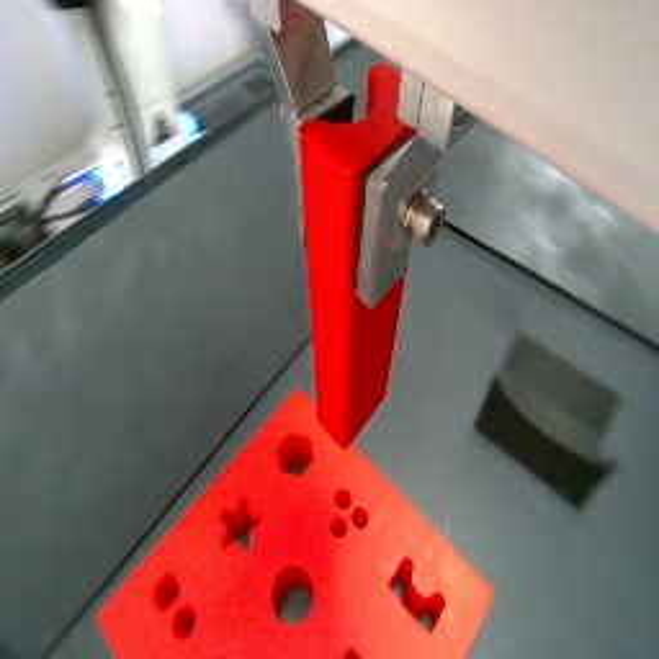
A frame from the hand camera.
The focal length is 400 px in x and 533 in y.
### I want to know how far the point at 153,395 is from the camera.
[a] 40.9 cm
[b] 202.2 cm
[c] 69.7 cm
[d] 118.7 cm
a

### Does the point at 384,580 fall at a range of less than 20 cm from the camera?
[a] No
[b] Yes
a

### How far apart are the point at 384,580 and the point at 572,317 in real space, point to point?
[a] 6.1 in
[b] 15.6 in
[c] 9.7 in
b

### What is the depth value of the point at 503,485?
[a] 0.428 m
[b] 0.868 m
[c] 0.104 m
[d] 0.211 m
a

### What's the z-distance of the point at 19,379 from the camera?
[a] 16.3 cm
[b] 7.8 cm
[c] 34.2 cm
c

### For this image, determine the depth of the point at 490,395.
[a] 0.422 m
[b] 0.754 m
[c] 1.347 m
a

